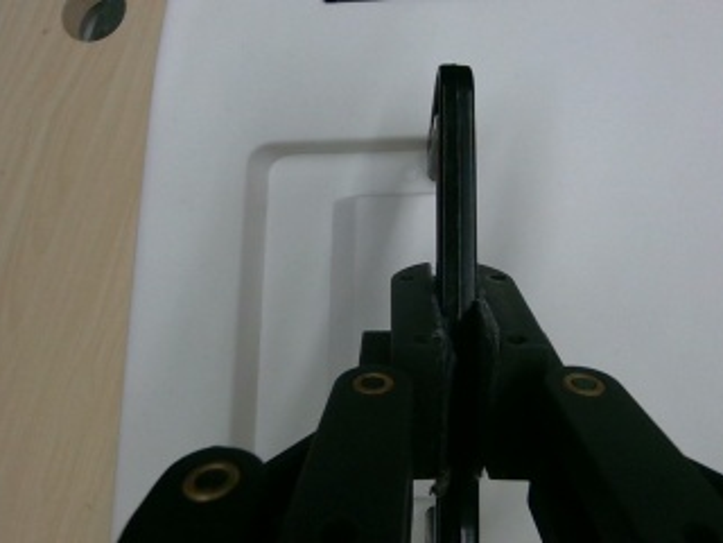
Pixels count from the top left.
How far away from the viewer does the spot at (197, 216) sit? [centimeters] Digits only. 13.8
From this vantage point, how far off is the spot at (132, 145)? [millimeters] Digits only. 355
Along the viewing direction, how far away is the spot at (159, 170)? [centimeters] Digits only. 14.3
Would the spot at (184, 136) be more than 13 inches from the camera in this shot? No
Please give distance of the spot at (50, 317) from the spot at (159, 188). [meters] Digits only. 0.259
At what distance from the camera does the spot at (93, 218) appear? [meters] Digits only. 0.351
